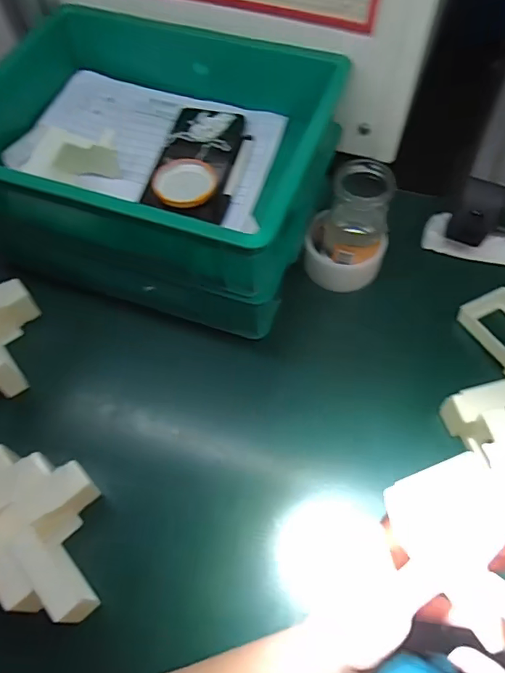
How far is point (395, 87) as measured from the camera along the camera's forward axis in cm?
49.2

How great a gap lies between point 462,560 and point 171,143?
1.506ft

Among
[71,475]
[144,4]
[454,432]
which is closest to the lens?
[71,475]

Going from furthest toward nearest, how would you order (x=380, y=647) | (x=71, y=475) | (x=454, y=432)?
(x=454, y=432) > (x=71, y=475) > (x=380, y=647)

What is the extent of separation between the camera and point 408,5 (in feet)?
1.409

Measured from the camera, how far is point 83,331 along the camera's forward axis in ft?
1.707

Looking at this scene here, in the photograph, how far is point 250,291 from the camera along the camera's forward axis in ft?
1.406

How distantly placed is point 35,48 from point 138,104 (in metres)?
0.120

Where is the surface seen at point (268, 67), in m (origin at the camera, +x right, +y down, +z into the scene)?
(0.018, -0.289, 0.519)

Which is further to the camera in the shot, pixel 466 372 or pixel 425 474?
pixel 466 372

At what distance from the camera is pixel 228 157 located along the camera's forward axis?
0.499 m

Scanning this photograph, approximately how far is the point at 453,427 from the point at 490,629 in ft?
0.600

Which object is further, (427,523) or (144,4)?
(144,4)

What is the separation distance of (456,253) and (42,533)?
0.489 meters

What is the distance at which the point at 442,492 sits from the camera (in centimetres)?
29.0

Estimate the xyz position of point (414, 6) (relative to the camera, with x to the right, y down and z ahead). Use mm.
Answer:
(144, -292, 429)

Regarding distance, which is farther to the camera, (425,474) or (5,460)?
(5,460)

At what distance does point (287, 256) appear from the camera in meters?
0.469

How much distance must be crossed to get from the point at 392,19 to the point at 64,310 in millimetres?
434

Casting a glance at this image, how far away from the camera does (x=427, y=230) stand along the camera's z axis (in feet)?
1.799

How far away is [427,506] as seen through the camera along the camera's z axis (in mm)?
291

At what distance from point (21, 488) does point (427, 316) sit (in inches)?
18.22

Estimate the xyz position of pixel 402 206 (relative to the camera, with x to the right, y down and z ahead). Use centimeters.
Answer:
(17.5, -15.2, 56.6)
